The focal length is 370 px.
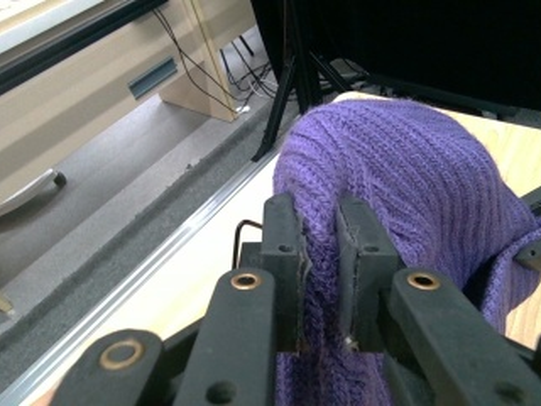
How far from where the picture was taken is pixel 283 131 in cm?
164.3

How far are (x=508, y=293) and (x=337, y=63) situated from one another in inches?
65.22

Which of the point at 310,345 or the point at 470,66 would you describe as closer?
the point at 310,345

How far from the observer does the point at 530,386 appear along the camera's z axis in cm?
4.7

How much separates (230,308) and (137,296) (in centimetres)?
40.6

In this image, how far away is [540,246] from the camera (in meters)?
0.193

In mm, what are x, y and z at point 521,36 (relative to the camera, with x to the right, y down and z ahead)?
(769, -510, 1103)

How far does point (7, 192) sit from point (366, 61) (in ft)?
4.673

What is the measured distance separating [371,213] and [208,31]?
1.605 meters

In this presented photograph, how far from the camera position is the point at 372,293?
79 mm

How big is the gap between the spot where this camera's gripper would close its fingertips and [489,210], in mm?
90

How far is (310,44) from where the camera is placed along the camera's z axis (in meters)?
1.411

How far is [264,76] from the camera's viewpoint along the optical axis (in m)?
1.952

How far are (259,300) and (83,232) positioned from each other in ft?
5.163

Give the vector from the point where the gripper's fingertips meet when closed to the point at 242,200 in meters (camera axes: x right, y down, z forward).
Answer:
(-0.049, -0.011, 0.386)

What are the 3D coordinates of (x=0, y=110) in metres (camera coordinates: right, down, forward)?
(-0.786, -0.268, 1.072)

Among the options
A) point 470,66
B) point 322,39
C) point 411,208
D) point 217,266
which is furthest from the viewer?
point 322,39

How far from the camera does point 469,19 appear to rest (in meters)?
1.166

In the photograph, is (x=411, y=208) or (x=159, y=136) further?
(x=159, y=136)

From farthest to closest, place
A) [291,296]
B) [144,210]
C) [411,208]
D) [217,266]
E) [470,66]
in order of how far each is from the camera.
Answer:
1. [144,210]
2. [470,66]
3. [217,266]
4. [411,208]
5. [291,296]

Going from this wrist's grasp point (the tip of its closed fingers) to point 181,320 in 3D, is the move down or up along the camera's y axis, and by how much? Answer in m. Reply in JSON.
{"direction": "down", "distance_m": 0.119}

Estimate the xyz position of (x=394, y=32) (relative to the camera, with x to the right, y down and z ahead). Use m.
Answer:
(0.471, -0.645, 1.379)

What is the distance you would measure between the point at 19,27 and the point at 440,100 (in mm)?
1437

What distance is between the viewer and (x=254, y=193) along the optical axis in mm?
502

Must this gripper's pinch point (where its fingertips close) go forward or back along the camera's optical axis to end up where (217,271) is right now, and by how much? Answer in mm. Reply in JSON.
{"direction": "forward", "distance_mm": 316}

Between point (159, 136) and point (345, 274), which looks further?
point (159, 136)

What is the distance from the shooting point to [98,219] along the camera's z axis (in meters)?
1.483
